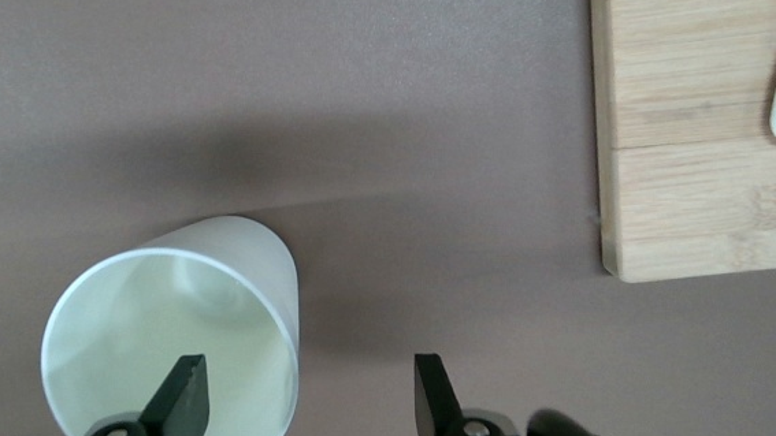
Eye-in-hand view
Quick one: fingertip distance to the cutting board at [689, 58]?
about 178mm
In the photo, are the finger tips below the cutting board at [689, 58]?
yes
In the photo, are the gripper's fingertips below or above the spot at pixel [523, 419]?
above
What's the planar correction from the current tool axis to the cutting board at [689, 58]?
right by 140mm / up by 102mm
